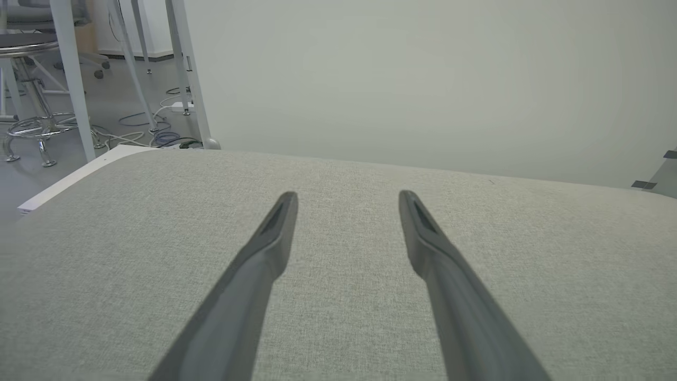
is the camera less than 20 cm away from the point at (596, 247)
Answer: No
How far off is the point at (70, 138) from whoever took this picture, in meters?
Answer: 1.225 m
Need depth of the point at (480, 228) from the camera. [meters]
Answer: 0.306 m
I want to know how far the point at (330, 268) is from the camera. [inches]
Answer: 9.6 in
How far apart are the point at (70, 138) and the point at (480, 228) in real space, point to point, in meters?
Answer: 1.790 m
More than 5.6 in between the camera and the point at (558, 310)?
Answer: Yes
